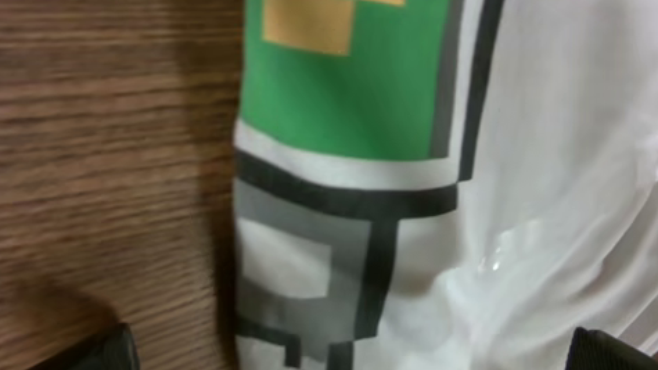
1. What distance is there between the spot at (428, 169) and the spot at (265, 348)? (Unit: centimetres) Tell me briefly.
Best guess: 5.6 centimeters.
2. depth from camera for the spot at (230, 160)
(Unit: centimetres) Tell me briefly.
About 10.4 centimeters from the camera.
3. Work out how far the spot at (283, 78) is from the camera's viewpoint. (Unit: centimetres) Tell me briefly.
I'd say 8.1 centimeters.
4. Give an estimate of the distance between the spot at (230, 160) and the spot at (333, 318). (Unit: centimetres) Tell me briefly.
roughly 4.2 centimeters
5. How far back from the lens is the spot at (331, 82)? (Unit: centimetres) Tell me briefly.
8.0 centimeters.
